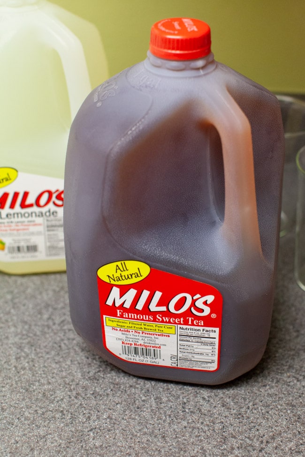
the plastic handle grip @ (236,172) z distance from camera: 59 centimeters
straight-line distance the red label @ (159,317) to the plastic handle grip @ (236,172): 13 centimeters
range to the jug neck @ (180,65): 58 centimeters
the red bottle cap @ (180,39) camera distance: 57 centimeters
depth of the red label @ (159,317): 66 centimeters
